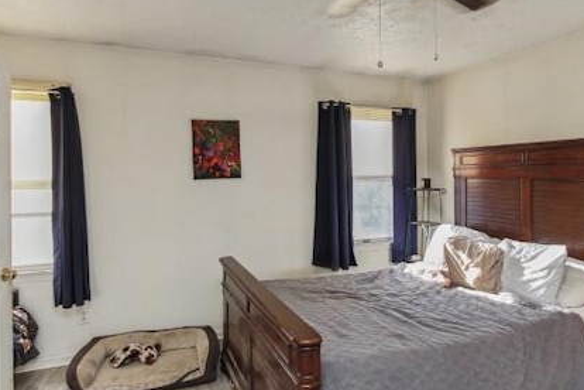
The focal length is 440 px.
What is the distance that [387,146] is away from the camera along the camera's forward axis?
187 inches

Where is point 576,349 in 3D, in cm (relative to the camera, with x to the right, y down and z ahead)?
(165, 89, 247)

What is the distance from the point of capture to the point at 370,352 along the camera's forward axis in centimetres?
210

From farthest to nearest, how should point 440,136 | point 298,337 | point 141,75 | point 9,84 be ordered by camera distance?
point 440,136
point 141,75
point 9,84
point 298,337

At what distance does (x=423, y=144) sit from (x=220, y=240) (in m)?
2.47

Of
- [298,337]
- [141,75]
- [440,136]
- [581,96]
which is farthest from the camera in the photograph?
[440,136]

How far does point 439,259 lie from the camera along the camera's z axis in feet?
12.1

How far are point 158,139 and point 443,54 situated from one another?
102 inches

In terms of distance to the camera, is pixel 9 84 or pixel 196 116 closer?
pixel 9 84

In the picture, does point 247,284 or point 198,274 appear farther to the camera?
point 198,274

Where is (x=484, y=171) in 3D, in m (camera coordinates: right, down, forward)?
(1.75, -0.21, 3.86)

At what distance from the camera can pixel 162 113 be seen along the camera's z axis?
12.9ft

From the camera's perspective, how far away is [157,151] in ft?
12.9

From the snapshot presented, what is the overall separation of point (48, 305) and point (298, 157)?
7.92 feet

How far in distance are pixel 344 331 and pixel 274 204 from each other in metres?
2.07

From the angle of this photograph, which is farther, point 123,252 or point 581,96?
point 123,252

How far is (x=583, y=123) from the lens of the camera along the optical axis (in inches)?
122

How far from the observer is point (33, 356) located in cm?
360

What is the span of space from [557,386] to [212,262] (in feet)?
9.30

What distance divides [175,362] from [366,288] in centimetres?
156

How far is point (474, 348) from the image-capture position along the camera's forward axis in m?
2.21

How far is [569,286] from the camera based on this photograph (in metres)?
2.76

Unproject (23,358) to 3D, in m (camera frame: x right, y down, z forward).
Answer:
(-1.94, 1.18, 3.48)
